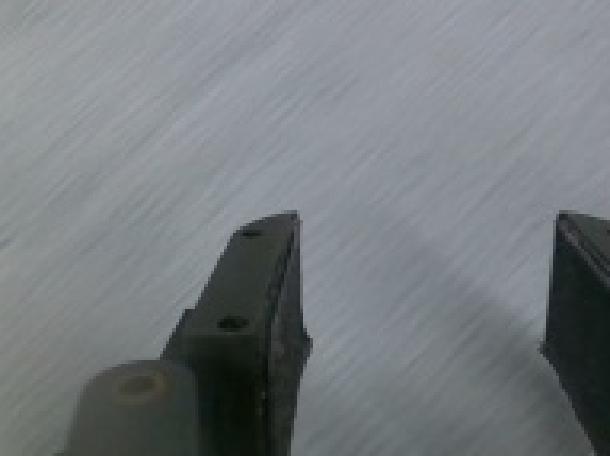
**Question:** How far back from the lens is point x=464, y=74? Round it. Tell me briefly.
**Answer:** Somewhere near 17 centimeters.

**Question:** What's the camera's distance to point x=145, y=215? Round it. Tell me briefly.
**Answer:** Somewhere near 17 centimeters.

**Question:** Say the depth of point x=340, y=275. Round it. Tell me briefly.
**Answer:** I'd estimate 15 centimeters.

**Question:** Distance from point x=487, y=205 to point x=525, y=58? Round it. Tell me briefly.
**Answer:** approx 4 centimeters

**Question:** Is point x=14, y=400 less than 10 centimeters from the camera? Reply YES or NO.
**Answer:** NO

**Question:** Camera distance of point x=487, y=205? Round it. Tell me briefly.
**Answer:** 15 centimeters.

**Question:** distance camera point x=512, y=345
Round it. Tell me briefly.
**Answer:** I'd say 14 centimeters.

